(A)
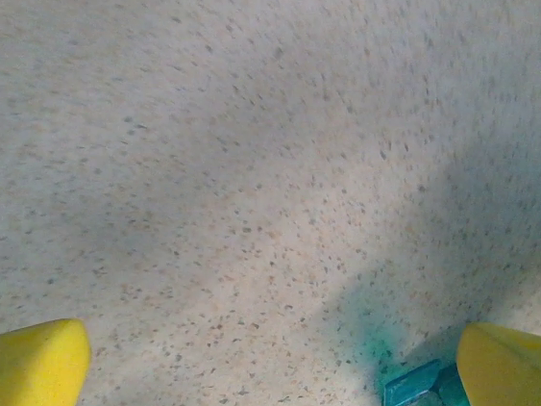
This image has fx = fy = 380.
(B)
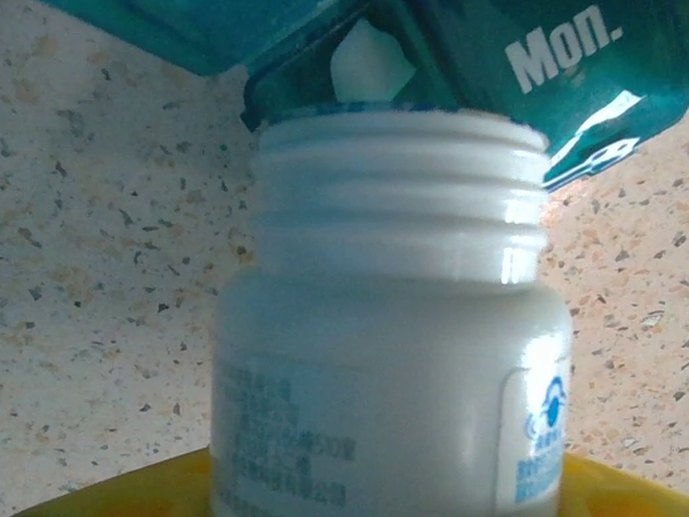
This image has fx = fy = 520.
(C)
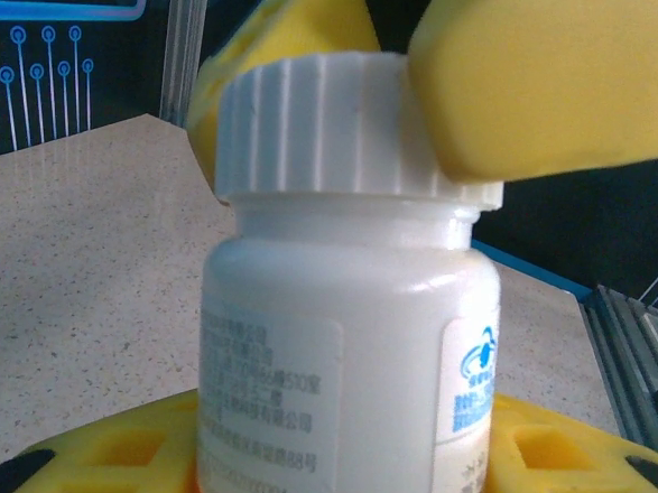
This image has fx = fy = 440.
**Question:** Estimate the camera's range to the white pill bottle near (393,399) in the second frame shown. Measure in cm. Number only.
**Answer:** 5

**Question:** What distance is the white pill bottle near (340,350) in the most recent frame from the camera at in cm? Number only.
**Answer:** 5

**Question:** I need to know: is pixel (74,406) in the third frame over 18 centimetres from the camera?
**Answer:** Yes.

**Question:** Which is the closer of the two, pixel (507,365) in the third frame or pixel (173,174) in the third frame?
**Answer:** pixel (507,365) in the third frame

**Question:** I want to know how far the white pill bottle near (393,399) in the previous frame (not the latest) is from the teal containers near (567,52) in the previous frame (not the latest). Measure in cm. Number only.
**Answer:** 6

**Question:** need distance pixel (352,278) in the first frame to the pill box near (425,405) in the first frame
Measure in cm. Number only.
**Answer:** 8

